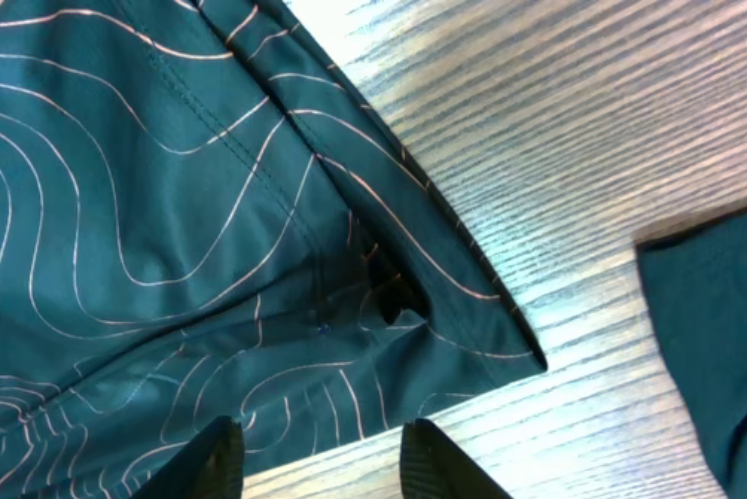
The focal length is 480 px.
**Question:** Say whether the arm needs to shift left or right to align with the garment @ <164, 252>. Tell me briefly.
**Answer:** Left, judging by the image.

**Question:** Give the along-axis distance from the fingertip plane to the garment @ <164, 252>. Tell me briefly.
**Answer:** 8.2 cm ahead.

**Question:** How far is the garment @ <164, 252> from the tool's pointing line, up or down, in the wrist camera image? Tell me briefly.
**Answer:** You need 0.6 cm up.

